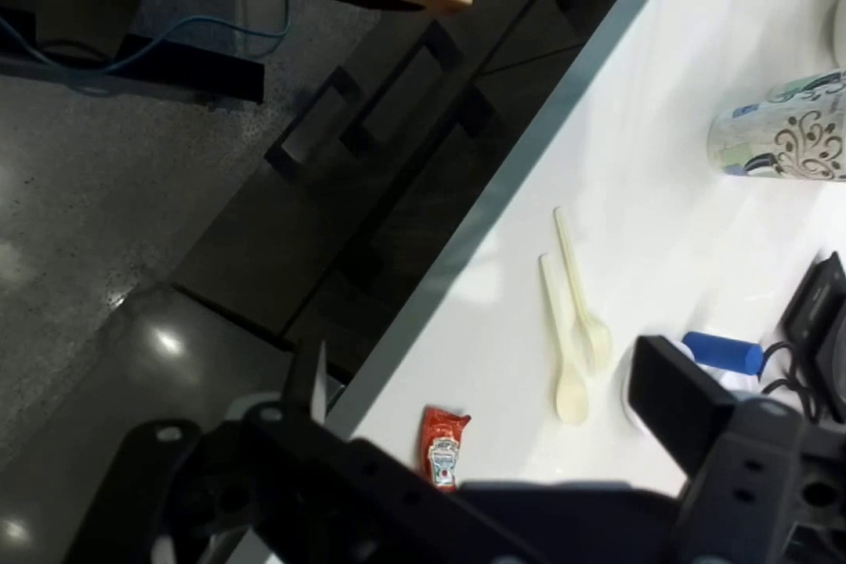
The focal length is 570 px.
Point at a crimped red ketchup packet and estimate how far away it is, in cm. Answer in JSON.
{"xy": [442, 446], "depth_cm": 40.6}
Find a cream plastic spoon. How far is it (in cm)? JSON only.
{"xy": [571, 399], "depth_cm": 47.3}
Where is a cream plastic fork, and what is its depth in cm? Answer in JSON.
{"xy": [579, 291], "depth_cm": 46.4}
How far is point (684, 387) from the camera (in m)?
0.135
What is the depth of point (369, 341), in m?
0.438
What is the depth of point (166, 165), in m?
1.105
